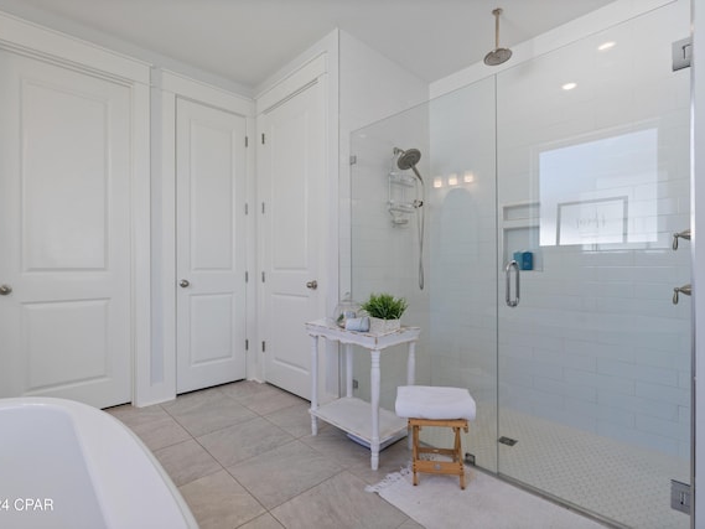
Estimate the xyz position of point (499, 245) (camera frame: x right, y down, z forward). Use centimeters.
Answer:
(92, -12, 212)

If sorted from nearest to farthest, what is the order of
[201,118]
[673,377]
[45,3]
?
1. [673,377]
2. [45,3]
3. [201,118]

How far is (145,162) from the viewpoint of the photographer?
2.53 meters

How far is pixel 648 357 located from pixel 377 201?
1841mm

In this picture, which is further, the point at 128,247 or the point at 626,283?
the point at 128,247

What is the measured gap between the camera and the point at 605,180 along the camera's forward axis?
74.2 inches

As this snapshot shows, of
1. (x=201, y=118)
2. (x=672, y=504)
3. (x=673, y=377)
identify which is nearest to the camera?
(x=672, y=504)

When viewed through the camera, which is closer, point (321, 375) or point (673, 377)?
point (673, 377)

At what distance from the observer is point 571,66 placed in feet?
6.66

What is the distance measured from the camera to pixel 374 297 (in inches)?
78.3

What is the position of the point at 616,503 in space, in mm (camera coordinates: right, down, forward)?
(1092, 989, 1393)

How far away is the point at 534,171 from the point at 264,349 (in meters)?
2.50

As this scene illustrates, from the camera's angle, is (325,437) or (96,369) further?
(96,369)

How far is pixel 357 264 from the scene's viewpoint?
8.23 feet

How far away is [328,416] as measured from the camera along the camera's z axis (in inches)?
77.4

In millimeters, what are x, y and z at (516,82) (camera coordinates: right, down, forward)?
(1073, -1194, 2222)

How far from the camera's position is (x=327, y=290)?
2413 mm

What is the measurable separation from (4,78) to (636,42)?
11.8 ft

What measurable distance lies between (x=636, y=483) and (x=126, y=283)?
10.4ft

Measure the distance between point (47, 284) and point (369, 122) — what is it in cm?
244

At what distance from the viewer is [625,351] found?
1.84 m

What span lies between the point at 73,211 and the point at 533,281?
3.02 m

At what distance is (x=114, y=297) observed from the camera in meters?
2.48
